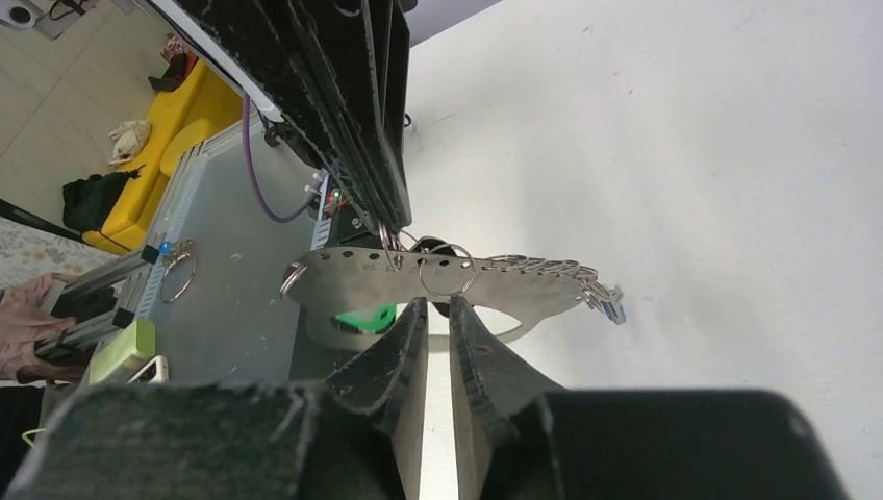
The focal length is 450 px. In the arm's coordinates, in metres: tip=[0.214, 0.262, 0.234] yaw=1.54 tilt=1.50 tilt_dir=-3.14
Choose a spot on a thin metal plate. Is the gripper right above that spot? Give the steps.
Thin metal plate: at (348, 281)
Going straight down, the gripper lands at: (594, 442)
Offset right in the picture: about -0.047 m
Offset up in the picture: about 0.027 m
Picture right, in the arm's axes = (cos(yaw), sin(yaw)) = (cos(1.54), sin(1.54)) = (0.031, 1.000)
Picture up, in the arm's axes = (-sin(yaw), cos(yaw)) = (-1.000, 0.031)
Move = offset right * picture right + offset up * picture up = -0.047 * (0.031, 1.000) + 0.027 * (-1.000, 0.031) = (-0.028, -0.046) m
Target = tip + move = (0.214, 0.262) + (-0.028, -0.046) = (0.186, 0.216) m
Distance to move = sqrt((-0.028)^2 + (-0.046)^2) = 0.054 m
Lined up (within 0.02 m)? 0.054 >= 0.02, so no
